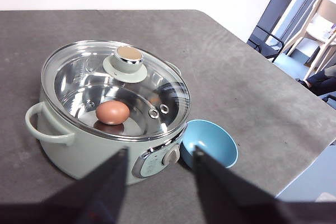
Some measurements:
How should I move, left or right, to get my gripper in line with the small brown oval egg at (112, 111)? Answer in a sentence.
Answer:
To reach the small brown oval egg at (112, 111), the hand has to go left.
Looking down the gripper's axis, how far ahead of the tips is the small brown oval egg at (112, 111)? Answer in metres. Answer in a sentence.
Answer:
Measured along the approach axis, the fingertips are short of the small brown oval egg at (112, 111) by 0.309m.
